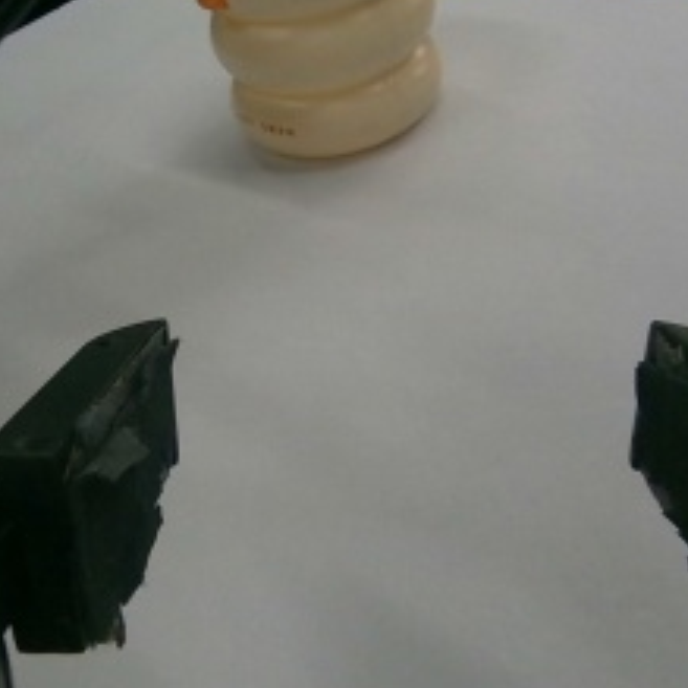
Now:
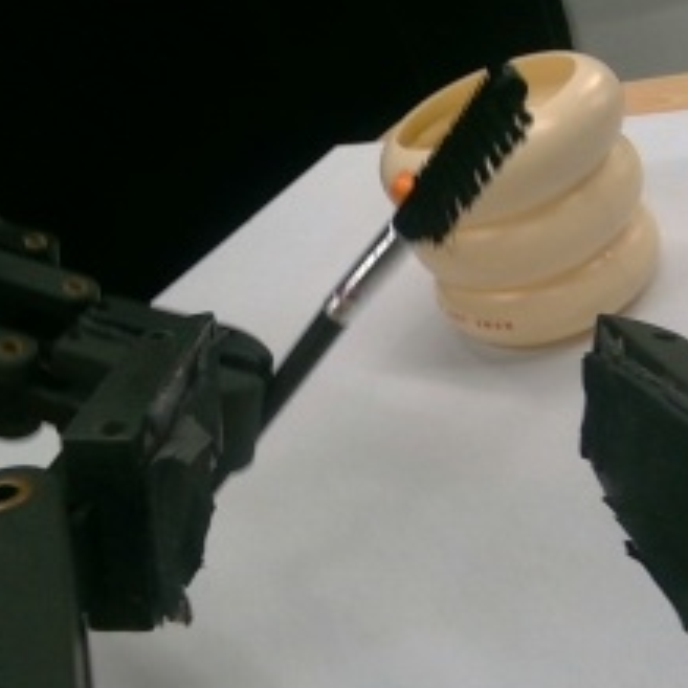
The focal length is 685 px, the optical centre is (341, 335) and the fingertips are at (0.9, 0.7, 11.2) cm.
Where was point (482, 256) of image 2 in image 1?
[274, 57]
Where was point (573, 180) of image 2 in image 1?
out of view
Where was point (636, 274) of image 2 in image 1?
[414, 106]
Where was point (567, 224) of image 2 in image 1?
[355, 39]
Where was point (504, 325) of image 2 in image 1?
[286, 131]
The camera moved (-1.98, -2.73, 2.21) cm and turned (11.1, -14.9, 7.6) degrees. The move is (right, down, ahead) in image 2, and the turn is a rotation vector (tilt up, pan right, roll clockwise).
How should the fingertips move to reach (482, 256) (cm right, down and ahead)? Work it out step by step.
Same point in image 1: (274, 57)
Lens distortion: small
Corrected for the turn = (274, 57) rotated by (-11.1, 14.9, -7.6) degrees = (426, 201)
Parallax in x = 426 - 482 = -56 px
Pixels from centre = 426 - 341 = 85 px
Depth = (focal length × move right - pixels from centre × move ahead) / parallax = (685 × (-1.98) - 85 × 2.21) / (-56) = (-1356.3 - 187.85) / (-56) = -1544.15 / (-56) = 27.6 cm
Right of the camera = (x - centre x) × depth / focal length = (482 - 341) × 27.6 / 685 = 5.7 cm
Down from the camera = (y - centre y) × depth / focal length = (256 - 335) × 27.6 / 685 = -3.2 cm
Offset = (right, down, depth) - fingertips = (5.7, -3.2, 27.6) - (0.9, 0.7, 11.2) = (4.8, -3.9, 16.4) cm
If I closed now, would that point be between the fingertips? no
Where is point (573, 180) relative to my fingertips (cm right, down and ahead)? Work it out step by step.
Same point in image 1: out of view, so can't triangulate
Depth by eye ≈ 25.6 cm
Right of the camera = (x - centre x) × depth / focal length = (573 - 341) × 25.6 / 685 = 8.7 cm
Down from the camera = (y - centre y) × depth / focal length = (180 - 335) × 25.6 / 685 = -5.8 cm
Offset = (right, down, depth) - fingertips = (8.7, -5.8, 25.6) - (0.9, 0.7, 11.2) = (7.8, -6.5, 14.4) cm
If I closed now, would that point be between the fingertips? no
